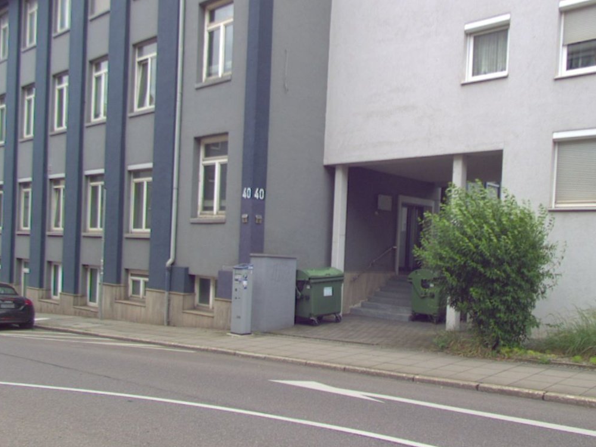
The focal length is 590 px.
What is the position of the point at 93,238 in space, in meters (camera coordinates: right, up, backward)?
(-7.11, -0.53, -21.33)

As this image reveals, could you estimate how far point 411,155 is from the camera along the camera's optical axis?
49.1ft

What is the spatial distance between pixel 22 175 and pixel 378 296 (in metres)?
16.3

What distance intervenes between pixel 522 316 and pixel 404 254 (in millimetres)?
10355

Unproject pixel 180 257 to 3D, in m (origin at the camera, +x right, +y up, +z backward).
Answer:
(-3.39, -0.98, -17.48)

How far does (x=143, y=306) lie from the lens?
18.5 m

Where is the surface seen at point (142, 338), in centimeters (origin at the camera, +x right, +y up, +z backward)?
(-389, -282, -1515)

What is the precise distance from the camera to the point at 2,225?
91.3 ft

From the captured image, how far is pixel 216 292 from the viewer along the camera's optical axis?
16.8m

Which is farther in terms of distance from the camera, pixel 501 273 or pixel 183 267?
pixel 183 267

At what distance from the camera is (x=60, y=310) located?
22.5m

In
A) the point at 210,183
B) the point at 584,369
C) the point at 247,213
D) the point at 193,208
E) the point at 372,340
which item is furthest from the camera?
the point at 210,183

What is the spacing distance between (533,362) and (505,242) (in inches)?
80.8

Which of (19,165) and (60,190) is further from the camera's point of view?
(19,165)

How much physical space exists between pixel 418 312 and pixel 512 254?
20.6 ft

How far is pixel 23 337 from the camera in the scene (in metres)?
16.1

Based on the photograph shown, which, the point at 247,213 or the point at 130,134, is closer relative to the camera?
the point at 247,213

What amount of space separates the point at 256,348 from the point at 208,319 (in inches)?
155

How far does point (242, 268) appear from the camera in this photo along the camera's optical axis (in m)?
14.4

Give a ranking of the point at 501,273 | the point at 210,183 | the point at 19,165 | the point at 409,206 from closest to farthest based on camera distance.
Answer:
the point at 501,273 < the point at 210,183 < the point at 409,206 < the point at 19,165

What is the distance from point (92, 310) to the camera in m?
20.9

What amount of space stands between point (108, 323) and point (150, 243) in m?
3.10

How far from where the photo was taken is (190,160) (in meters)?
17.4
